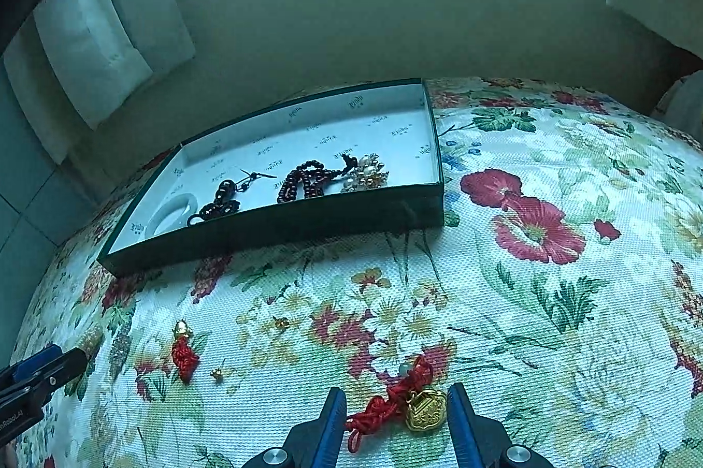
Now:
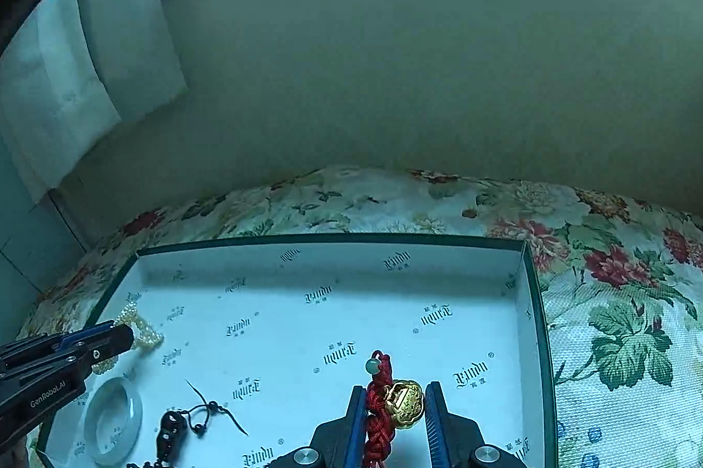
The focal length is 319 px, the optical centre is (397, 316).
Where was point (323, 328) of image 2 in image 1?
[317, 135]
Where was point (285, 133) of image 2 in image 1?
[275, 75]
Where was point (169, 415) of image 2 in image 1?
[225, 182]
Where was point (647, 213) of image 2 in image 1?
[540, 84]
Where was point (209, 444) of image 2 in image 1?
[250, 191]
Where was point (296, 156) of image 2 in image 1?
[284, 89]
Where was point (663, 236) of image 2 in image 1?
[551, 94]
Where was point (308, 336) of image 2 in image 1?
[309, 139]
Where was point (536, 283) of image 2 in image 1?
[425, 87]
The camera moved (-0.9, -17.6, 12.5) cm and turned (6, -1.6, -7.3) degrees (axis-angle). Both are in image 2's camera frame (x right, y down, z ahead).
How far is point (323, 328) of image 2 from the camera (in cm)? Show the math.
Same point in image 1: (317, 135)
Lens distortion: too large to triangulate
Depth by eye ≈ 18.7 cm
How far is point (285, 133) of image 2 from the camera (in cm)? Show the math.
Same point in image 1: (275, 75)
Lens distortion: too large to triangulate
Depth by eye ≈ 34.3 cm
